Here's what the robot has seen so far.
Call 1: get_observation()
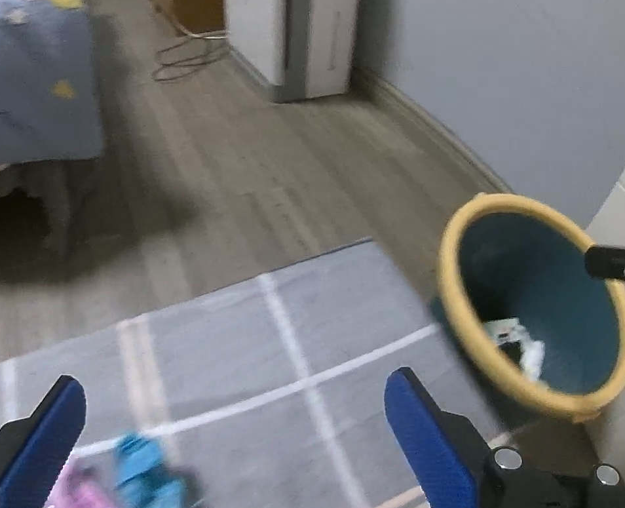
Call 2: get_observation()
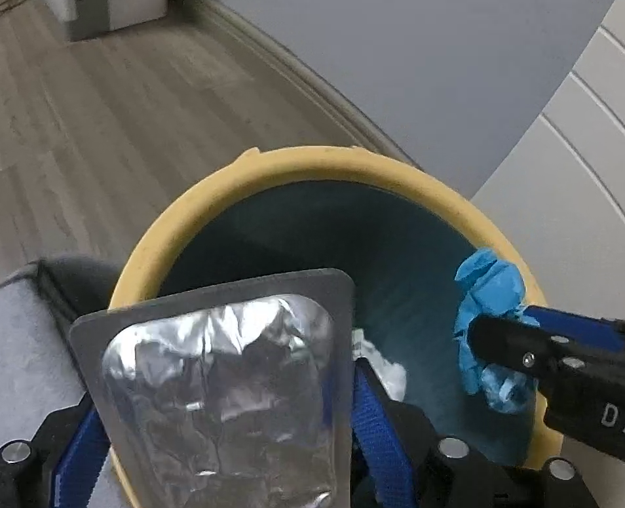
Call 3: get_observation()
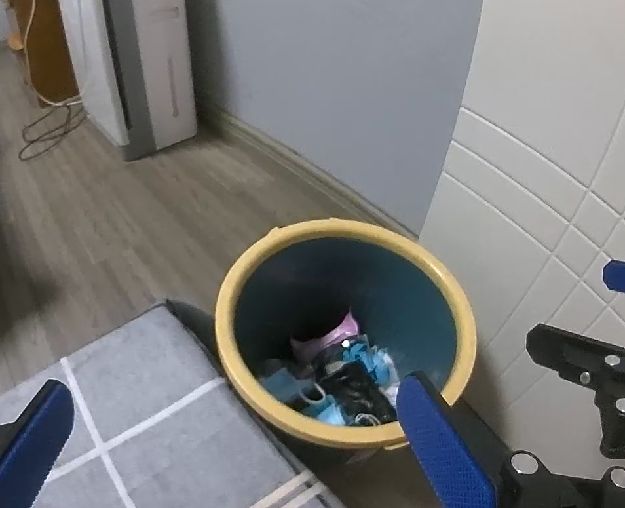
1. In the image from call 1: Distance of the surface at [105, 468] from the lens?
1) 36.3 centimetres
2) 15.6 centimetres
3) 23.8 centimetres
3)
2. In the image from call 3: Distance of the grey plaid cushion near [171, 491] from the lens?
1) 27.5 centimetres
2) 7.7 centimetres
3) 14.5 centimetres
1)
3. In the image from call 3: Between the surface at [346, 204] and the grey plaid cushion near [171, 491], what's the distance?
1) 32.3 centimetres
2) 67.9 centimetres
2)
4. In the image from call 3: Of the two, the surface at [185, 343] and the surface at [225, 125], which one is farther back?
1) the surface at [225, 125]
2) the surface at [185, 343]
1)
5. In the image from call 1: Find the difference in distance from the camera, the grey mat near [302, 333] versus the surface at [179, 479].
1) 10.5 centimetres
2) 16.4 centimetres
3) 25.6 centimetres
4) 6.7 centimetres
1)
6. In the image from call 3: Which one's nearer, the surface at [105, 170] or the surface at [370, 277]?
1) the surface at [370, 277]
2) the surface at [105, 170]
1)
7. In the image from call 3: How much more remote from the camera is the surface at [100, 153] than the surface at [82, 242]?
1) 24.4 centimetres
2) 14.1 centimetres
1)
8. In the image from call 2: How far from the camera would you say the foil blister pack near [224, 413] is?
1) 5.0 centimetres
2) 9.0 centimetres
2)
